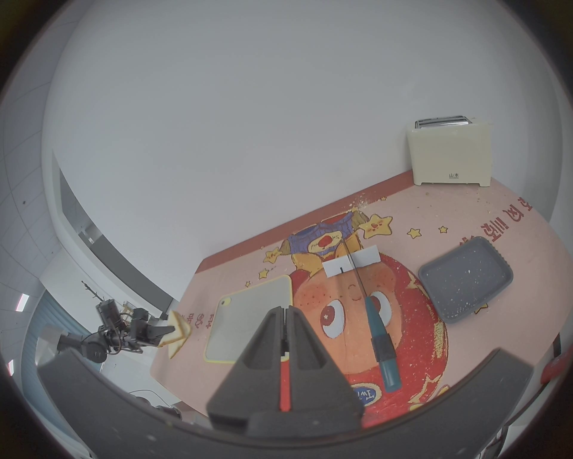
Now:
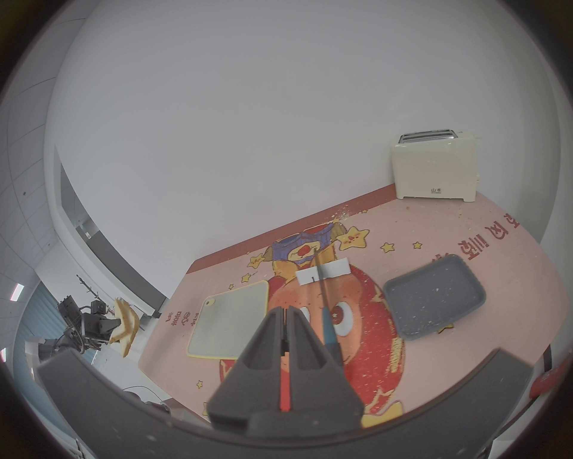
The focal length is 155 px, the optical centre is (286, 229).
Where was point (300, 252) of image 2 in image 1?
[321, 243]
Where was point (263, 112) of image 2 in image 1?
[275, 98]
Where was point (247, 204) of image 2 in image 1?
[259, 196]
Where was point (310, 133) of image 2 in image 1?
[325, 119]
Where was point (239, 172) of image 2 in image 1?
[250, 163]
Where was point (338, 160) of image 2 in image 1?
[354, 147]
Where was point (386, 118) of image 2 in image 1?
[399, 104]
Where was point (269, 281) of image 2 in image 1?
[290, 275]
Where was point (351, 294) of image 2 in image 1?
[385, 283]
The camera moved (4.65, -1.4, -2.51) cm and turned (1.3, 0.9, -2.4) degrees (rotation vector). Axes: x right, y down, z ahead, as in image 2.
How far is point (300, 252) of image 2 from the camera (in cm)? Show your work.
Same point in image 1: (321, 243)
Lens distortion: small
Without the rotation = (321, 243) rotated by (-1.3, -0.9, 2.4) degrees = (318, 248)
Shift in x = 318 − 300 = 18 px
Pixels from centre = 318 − 286 = 32 px
Depth = (focal length × move right − pixels from centre × move ahead) ÷ shift = (155 × 4.65 − 32 × (-2.51)) ÷ 18 = (720.75 − (-80.32)) ÷ 18 = 801.07 ÷ 18 = 44.5 cm
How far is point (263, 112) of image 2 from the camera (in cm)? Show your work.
Same point in image 1: (275, 98)
Lens distortion: too large to triangulate
Depth by eye ≈ 38.8 cm
